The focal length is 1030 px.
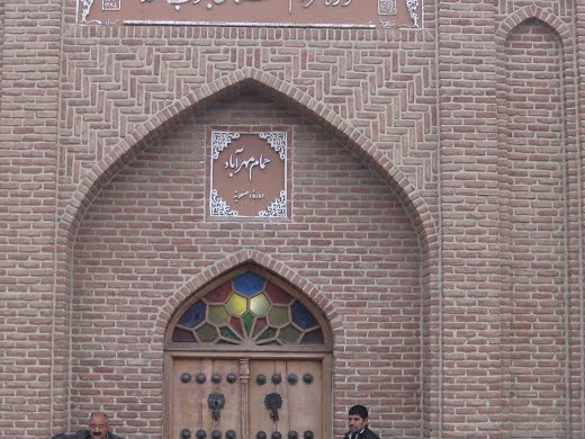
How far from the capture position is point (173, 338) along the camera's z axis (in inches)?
346

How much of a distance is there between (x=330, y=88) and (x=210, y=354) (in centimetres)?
245

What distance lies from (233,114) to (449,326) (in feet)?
8.43

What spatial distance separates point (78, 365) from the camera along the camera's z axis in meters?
8.52

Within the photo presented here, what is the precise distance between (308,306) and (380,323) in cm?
63

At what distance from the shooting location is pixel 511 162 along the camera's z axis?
8.73 m

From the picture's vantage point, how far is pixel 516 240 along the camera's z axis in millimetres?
8658

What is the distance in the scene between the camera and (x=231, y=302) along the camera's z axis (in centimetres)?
886

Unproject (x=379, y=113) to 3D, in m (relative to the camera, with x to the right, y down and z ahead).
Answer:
(0.72, -0.88, 8.62)

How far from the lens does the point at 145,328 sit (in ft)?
28.3

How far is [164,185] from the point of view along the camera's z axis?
8.78m

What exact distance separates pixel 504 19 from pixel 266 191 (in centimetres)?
247

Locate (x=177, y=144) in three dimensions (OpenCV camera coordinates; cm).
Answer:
(-99, -64, 884)

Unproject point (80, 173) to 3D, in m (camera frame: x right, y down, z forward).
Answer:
(-1.74, -0.37, 8.41)

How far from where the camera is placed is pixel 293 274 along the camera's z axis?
28.6 ft

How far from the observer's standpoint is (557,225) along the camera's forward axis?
8.70m

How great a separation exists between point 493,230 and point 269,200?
189 centimetres

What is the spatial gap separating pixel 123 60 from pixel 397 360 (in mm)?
3409
